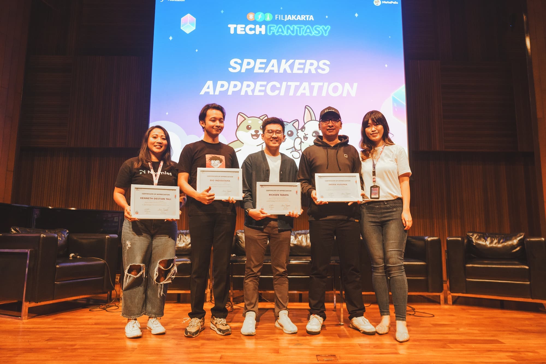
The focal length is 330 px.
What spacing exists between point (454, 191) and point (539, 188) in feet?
3.34

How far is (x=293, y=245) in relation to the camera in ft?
13.4

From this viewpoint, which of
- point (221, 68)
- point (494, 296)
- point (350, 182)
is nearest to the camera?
point (350, 182)

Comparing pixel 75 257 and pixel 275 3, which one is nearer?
pixel 75 257

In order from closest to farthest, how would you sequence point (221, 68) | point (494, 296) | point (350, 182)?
point (350, 182) → point (494, 296) → point (221, 68)

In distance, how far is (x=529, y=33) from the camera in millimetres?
4625

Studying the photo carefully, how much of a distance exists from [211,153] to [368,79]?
9.81 feet

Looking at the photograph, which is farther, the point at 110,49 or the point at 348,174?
the point at 110,49

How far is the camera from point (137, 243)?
2301 mm

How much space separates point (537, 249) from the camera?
3.41 metres

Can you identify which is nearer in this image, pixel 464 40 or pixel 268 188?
pixel 268 188

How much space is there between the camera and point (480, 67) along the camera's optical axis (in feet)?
16.7

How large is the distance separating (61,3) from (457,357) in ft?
22.3

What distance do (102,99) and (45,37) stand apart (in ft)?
4.96

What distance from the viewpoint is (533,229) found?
500cm

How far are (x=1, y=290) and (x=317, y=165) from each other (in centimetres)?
296

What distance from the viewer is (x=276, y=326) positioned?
2516 mm

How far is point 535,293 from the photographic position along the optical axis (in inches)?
131

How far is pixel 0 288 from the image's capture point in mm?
2922

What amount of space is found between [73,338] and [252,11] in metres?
4.36

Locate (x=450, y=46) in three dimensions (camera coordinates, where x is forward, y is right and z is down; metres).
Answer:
(5.24, 2.80, -2.14)

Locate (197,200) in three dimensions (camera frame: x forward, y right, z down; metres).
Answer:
(2.38, -0.54, 0.13)

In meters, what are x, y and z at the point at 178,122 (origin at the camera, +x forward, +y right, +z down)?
(4.53, -1.28, -0.81)
